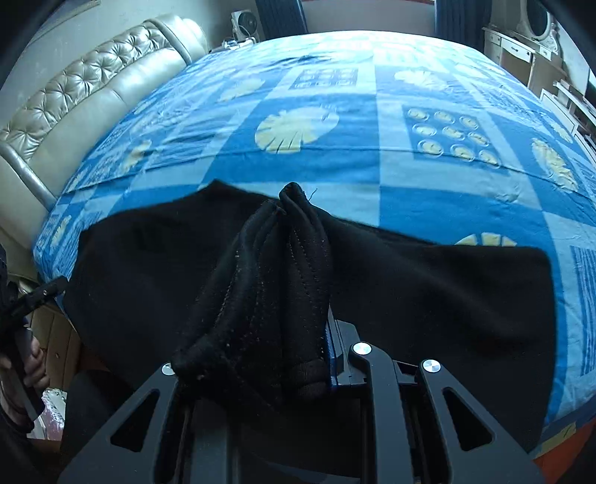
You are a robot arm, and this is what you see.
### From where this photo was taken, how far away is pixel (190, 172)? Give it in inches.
11.7 inches

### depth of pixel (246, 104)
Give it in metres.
0.391 metres

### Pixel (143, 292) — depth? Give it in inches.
7.2 inches

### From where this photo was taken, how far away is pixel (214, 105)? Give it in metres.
0.435 metres

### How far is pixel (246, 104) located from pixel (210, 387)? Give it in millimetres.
484 millimetres

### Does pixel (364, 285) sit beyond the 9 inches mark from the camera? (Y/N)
N

